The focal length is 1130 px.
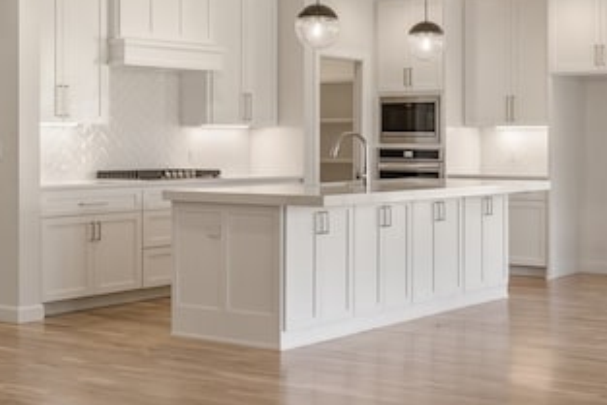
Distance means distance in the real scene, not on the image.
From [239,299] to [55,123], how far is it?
2.42 m

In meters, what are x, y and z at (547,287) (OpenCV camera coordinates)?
(1.99, 0.70, 9.10)

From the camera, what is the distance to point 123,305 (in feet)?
27.9

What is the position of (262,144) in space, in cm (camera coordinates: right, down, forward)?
(-37, -53, 1029)

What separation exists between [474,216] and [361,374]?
2.65 m

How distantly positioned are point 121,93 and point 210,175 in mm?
997

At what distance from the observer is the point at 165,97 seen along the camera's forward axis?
9615 millimetres

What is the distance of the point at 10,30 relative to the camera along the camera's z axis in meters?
7.69

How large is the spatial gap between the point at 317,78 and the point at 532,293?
107 inches

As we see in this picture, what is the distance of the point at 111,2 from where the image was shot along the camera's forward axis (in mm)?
8523

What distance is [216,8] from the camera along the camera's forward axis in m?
9.41

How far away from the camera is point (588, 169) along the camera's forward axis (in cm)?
1011

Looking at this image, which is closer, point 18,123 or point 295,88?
point 18,123

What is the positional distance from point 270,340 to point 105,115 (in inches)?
110

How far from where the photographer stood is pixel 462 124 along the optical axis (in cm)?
1032

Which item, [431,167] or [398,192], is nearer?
[398,192]

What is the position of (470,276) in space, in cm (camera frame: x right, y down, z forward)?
(121, 54, 814)

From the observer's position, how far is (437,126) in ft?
33.5

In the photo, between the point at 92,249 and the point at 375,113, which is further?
the point at 375,113

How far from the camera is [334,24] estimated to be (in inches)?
275

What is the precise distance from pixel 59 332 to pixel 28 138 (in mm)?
1336

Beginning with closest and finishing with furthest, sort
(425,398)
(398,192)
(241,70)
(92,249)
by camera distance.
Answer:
(425,398)
(398,192)
(92,249)
(241,70)

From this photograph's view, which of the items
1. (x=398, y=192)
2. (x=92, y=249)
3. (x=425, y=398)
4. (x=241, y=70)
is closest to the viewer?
(x=425, y=398)
